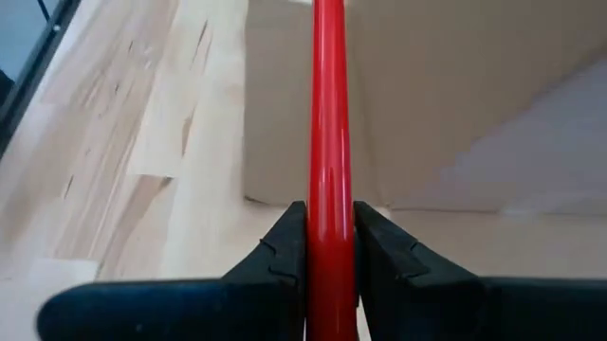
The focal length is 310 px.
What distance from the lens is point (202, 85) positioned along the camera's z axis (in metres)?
0.299

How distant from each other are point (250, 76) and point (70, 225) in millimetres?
203

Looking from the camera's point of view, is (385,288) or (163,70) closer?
(385,288)

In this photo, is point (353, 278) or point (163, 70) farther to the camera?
point (163, 70)

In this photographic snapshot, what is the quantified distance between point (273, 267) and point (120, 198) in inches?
9.03

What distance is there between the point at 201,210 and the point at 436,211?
0.690ft

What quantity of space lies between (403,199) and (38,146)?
31.0cm

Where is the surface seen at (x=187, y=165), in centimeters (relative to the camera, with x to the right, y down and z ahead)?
(-10.1, -0.5, 26.4)

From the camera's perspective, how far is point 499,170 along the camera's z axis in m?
0.218

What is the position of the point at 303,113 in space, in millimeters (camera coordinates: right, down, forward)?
(0, -57, 304)

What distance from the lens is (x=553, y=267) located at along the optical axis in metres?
0.281

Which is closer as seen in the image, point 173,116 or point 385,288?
point 385,288

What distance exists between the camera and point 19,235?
0.222 m

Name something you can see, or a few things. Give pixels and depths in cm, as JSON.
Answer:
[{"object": "red stick", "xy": [330, 133], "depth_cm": 9.4}]

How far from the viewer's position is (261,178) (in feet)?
0.886

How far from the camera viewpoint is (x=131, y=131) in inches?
10.57

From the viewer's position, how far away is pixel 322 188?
8.7 centimetres

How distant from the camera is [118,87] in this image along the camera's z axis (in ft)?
0.932
